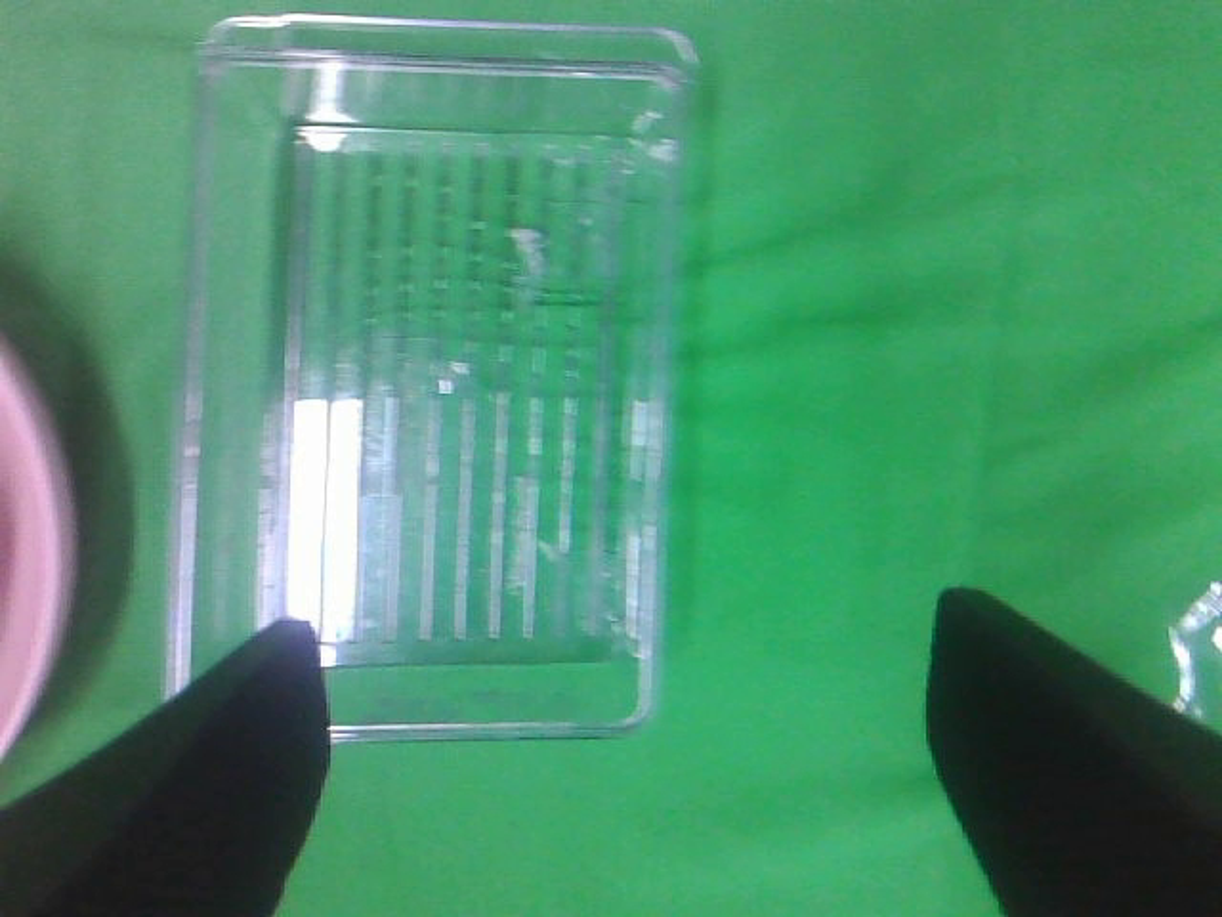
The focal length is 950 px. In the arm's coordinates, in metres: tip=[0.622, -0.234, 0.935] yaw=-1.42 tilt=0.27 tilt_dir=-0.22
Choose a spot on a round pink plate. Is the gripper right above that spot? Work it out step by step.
Round pink plate: pixel (35, 507)
Spot straight below the gripper: (537, 452)
Gap right in the image: about -0.153 m
Gap up in the image: about -0.015 m
Image right, in the arm's axes = (cos(yaw), sin(yaw)) = (cos(-1.42), sin(-1.42)) = (0.150, -0.989)
Image up, in the arm's axes = (-sin(yaw), cos(yaw)) = (0.989, 0.150)
Move = gap right * image right + gap up * image up = -0.153 * (0.150, -0.989) + (-0.015) * (0.989, 0.150) = (-0.038, 0.149) m
Goal = tip + move = (0.622, -0.234) + (-0.038, 0.149) = (0.584, -0.085) m
Distance to move = sqrt((-0.038)^2 + 0.149^2) = 0.154 m
Lined up (within 0.02 m)? 0.154 >= 0.02, so no
